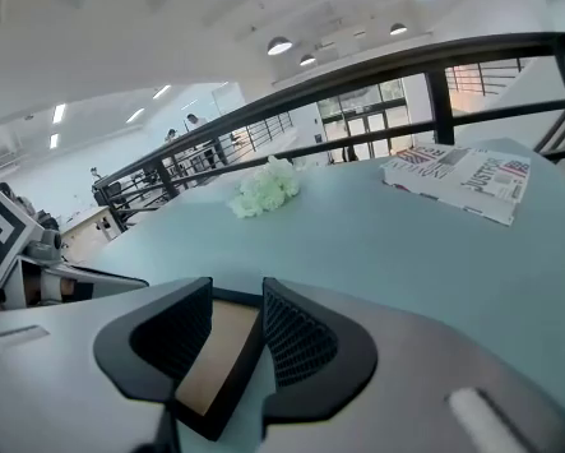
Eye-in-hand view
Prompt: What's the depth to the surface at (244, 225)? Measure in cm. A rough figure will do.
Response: 41 cm

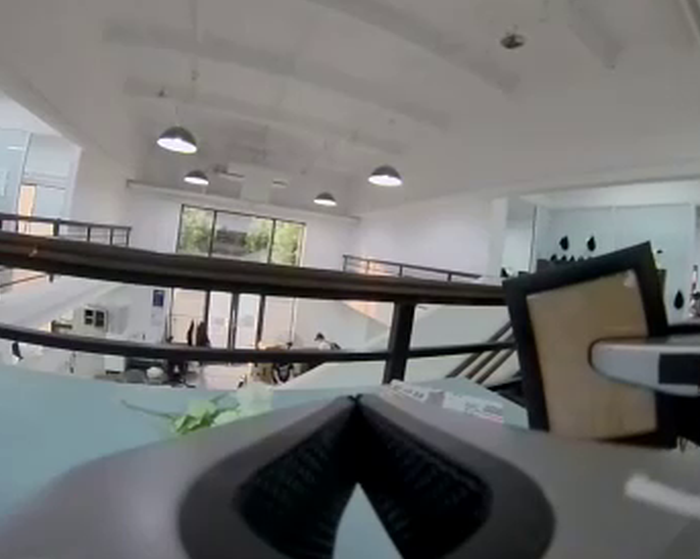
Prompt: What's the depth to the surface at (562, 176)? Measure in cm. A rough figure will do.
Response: 326 cm

